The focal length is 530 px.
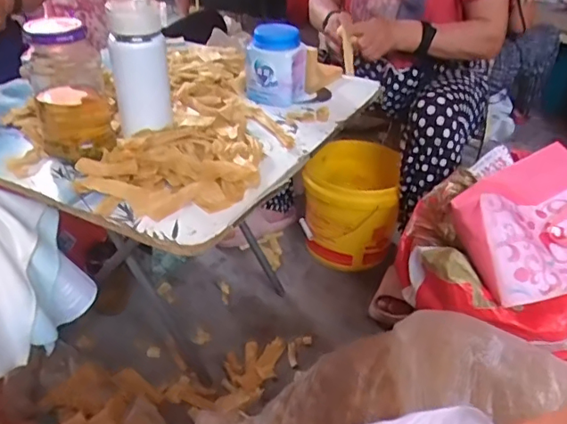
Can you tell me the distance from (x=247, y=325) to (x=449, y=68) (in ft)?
2.338

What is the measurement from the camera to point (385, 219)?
1173mm

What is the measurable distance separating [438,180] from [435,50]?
0.972 ft

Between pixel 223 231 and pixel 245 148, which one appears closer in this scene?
pixel 223 231

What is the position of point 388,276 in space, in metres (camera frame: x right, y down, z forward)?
(0.231, 0.142, 1.157)

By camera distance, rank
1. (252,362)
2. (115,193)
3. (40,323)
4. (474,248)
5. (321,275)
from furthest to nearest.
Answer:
(321,275) → (252,362) → (474,248) → (40,323) → (115,193)

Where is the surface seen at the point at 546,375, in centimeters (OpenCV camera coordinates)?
(31.9, 19.9, 63.8)

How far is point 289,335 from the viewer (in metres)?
1.150

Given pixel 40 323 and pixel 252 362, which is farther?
pixel 252 362

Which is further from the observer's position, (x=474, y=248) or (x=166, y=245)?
(x=474, y=248)

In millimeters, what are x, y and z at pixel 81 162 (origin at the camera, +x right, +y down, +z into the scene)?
(-252, -62, 656)

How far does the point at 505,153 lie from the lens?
0.928 metres

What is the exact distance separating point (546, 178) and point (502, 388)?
40.0 cm

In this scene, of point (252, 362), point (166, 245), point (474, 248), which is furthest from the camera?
point (252, 362)

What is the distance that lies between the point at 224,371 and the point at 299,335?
0.197 m

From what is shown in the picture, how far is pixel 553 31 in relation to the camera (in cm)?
143.4

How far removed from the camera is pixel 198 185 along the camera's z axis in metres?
0.648

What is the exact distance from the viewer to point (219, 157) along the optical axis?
0.696m

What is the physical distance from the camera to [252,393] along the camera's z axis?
981mm

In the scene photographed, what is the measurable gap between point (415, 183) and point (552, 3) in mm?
1002

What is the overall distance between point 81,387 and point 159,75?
58.0 centimetres

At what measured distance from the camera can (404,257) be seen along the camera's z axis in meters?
0.946

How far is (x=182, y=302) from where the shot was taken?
1.154 metres
